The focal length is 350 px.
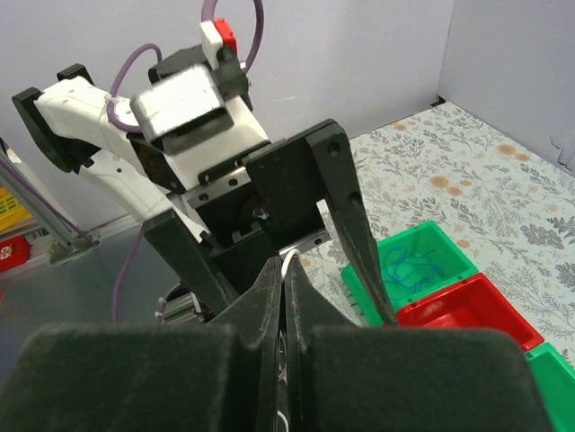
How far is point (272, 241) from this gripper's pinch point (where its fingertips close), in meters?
0.094

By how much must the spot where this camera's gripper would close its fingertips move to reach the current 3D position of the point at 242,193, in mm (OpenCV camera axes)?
(-28, -36, 78)

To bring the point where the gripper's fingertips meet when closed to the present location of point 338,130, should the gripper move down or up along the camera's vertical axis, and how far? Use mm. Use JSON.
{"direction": "up", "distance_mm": 69}

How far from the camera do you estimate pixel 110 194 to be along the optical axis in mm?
513

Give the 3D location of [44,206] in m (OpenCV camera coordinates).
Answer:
(-0.478, -0.026, 0.685)

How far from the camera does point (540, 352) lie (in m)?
0.447

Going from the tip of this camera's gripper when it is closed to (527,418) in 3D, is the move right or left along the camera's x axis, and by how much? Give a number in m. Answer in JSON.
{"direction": "right", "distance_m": 0.021}

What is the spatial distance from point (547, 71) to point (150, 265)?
916 millimetres

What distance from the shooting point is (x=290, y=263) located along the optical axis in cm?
13.3

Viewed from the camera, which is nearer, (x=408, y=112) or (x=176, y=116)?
(x=176, y=116)

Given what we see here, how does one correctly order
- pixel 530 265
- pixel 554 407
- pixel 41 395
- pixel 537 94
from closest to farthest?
pixel 41 395
pixel 554 407
pixel 530 265
pixel 537 94

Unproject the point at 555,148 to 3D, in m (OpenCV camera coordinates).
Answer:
(0.591, -0.157, 0.770)

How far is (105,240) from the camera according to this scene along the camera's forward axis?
788 millimetres

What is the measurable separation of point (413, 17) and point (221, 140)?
0.834m

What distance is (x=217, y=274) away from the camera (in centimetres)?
21.7

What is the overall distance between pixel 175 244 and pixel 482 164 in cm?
80.2

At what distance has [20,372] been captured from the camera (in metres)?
0.031

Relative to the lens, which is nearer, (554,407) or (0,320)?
(554,407)

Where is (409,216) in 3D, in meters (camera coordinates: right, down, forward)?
(0.250, -0.007, 0.727)

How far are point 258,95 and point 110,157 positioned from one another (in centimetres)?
39.9

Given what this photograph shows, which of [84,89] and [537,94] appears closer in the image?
[84,89]

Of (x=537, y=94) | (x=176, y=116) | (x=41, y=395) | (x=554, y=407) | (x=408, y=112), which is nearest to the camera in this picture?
(x=41, y=395)

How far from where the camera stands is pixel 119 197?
19.96 inches

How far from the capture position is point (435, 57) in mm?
938

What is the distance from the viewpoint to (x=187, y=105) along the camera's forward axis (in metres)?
0.169

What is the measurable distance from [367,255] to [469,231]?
56.7 centimetres

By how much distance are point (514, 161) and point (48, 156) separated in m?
0.897
